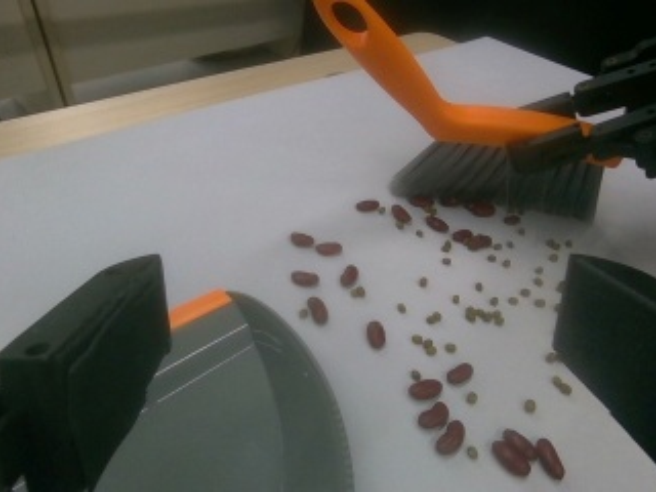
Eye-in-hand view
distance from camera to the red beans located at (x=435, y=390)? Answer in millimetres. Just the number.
201
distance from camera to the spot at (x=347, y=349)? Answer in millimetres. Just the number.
217
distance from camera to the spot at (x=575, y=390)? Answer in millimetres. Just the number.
214
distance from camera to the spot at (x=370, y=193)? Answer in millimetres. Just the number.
314
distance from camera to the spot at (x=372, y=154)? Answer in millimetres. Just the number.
353
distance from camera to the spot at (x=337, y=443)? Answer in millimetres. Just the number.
153
